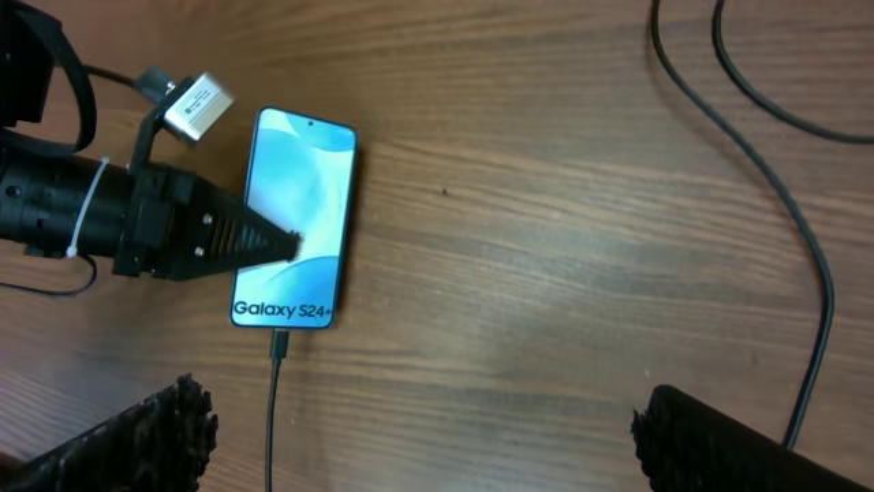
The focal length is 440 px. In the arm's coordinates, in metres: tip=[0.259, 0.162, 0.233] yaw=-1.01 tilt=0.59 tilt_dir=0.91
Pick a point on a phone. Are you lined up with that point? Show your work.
Phone: at (302, 159)
Spot straight below the gripper: (507, 329)
Gap right in the image ≈ -0.149 m
Gap up in the image ≈ 0.127 m
Image right, in the arm's axes = (cos(yaw), sin(yaw)) = (cos(-1.01), sin(-1.01)) = (0.532, -0.847)
Image up, in the arm's axes = (-sin(yaw), cos(yaw)) = (0.847, 0.532)
Move = gap right × image right + gap up × image up = -0.149 × (0.532, -0.847) + 0.127 × (0.847, 0.532) = (0.028, 0.194) m
New position = tip + move = (0.259, 0.162) + (0.028, 0.194) = (0.287, 0.356) m
Length of the move = √(0.028² + 0.194²) = 0.196 m
Lined up (within 0.02 m)? 0.196 ≥ 0.02, so no
